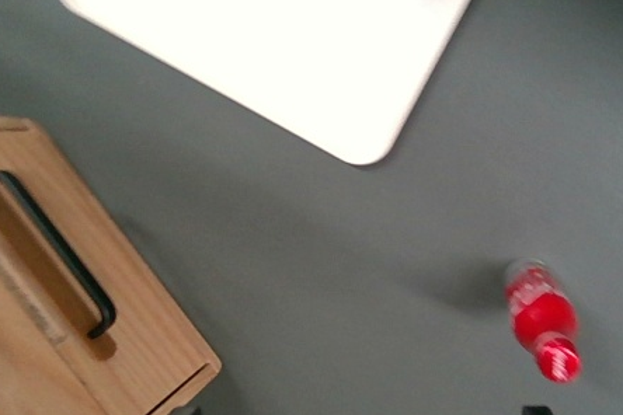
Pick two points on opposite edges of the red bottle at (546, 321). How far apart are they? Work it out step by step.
Physical span ≈ 5.0 cm
Edge pixels: (512, 328), (575, 316)
Apparent span = √((575 - 512)² + (328 - 316)²) = 64 px
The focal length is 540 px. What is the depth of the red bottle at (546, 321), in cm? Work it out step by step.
Depth = focal length · physical span / apparent span = 540 · 5.0 / 64 = 42.2 cm
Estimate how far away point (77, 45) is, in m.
0.56
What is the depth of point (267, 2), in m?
0.52
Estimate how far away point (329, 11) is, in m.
0.52
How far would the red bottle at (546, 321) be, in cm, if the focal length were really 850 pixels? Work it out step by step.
Depth = focal length · physical span / apparent span = 850 · 5.0 / 64 = 66.4 cm
